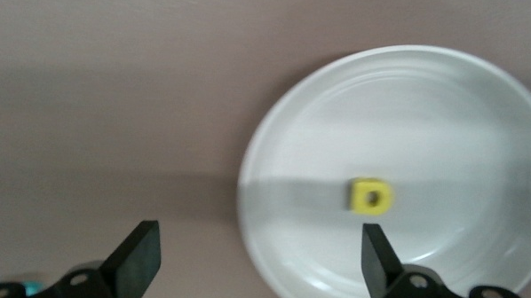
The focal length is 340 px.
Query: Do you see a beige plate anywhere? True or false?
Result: true
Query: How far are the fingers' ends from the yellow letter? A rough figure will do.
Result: roughly 10 centimeters
